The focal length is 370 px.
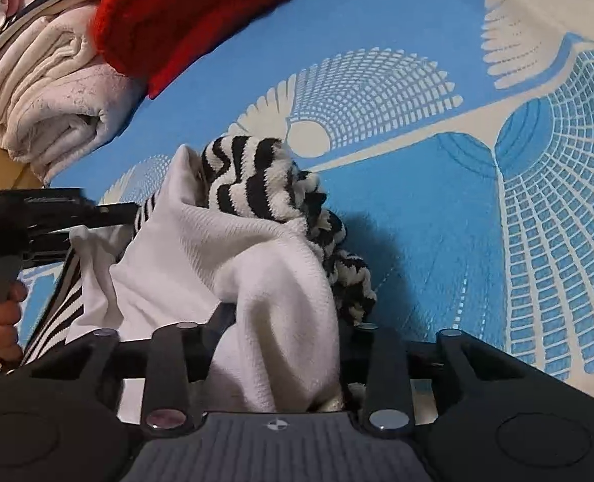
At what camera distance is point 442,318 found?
16.4cm

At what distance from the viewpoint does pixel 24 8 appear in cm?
62.8

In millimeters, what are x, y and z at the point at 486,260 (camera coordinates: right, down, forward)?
(90, 10, 165)

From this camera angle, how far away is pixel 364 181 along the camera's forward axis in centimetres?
24.1

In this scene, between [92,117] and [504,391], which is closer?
[504,391]

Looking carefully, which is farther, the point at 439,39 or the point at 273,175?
the point at 439,39

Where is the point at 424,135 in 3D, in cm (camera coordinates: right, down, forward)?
(8.2, -6.6, 22.8)

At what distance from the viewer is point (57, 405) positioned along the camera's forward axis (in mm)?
53

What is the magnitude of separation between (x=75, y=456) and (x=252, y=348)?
0.054 m

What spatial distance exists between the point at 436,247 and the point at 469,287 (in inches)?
1.17

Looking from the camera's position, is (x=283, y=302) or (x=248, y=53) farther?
(x=248, y=53)

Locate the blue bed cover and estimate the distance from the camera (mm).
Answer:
[535,184], 164 mm

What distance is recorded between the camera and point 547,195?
0.157m

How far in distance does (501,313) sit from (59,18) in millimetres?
955

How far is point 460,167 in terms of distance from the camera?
0.652ft

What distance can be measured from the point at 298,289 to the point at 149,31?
2.324 feet

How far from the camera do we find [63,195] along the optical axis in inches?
9.64

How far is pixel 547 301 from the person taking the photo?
137 mm
